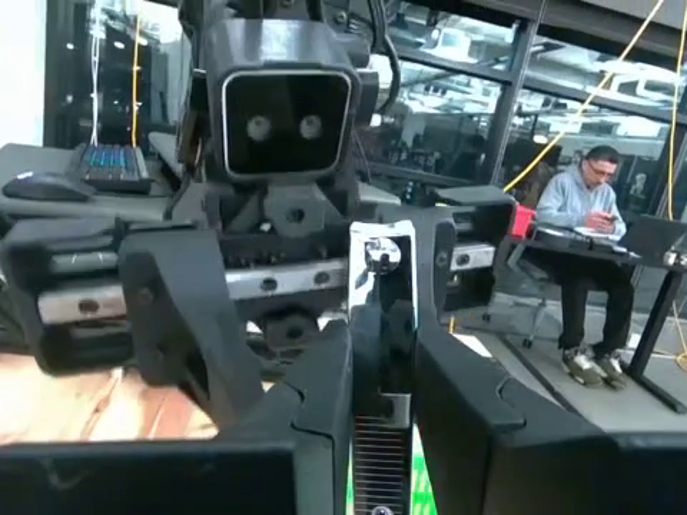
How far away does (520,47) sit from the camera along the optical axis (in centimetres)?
347.1

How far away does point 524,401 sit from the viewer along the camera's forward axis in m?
0.07

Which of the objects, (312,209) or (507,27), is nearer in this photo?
(312,209)

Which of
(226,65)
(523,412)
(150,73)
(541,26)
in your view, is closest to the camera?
(523,412)

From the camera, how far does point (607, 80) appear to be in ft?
11.64

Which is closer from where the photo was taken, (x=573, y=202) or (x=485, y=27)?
(x=573, y=202)

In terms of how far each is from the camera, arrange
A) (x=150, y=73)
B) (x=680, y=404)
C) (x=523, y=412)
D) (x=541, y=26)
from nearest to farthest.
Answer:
(x=523, y=412), (x=680, y=404), (x=150, y=73), (x=541, y=26)

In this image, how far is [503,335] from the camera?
2988 millimetres

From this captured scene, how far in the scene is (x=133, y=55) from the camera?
9.990 feet

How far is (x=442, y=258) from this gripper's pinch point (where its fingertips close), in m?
0.07

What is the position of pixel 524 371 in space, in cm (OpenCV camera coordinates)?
(100.8, 63.4, 257.7)

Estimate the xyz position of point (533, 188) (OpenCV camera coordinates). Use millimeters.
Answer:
(1198, -439, 2928)

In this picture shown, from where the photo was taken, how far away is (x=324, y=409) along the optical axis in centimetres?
6.4

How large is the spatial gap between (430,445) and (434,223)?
0.09m

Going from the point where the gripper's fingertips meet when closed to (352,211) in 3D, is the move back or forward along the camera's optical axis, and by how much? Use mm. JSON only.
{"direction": "forward", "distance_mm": 71}

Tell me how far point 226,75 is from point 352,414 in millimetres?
109

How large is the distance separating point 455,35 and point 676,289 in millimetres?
2300

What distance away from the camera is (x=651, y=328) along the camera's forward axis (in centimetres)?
271.3

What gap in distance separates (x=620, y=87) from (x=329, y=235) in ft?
13.84

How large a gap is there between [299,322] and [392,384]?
0.09m

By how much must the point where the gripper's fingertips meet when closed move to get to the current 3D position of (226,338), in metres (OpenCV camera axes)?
(-0.042, 0.004, 0.021)

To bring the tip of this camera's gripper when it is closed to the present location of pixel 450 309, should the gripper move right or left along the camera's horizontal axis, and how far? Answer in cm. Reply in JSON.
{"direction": "right", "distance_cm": 3.9}

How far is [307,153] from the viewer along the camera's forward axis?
0.566ft

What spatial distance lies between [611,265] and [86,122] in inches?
132.51

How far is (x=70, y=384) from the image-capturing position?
418 mm

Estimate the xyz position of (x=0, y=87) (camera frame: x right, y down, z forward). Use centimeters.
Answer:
(-213.4, -105.5, 282.8)

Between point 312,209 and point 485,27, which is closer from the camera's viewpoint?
point 312,209
